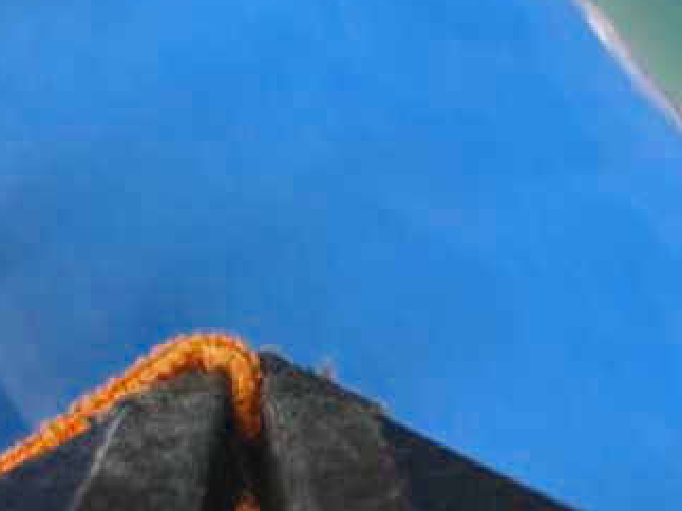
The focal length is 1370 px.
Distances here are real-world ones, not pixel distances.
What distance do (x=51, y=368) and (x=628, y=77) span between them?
5.74 inches

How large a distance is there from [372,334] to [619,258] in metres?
0.057

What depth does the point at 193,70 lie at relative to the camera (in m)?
0.315

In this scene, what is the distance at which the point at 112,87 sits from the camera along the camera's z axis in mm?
311

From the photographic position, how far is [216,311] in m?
0.296

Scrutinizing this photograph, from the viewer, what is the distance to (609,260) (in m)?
0.305

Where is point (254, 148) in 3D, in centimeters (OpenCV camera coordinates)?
(-2.0, -2.4, 30.9)

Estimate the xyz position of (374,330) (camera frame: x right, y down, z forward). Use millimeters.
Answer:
(7, 16, 297)

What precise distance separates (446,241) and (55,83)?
0.095 metres

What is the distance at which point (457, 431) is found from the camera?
0.292 metres

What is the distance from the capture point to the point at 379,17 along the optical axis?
323mm

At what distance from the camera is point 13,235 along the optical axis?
0.297 meters

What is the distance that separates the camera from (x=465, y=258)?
0.304 metres

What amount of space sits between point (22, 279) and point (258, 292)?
51mm

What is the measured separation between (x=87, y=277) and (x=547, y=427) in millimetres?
104

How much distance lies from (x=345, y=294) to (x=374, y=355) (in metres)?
0.015

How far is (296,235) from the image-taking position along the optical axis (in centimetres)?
30.3

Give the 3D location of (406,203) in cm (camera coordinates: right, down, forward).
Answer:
(1.4, -1.1, 30.7)
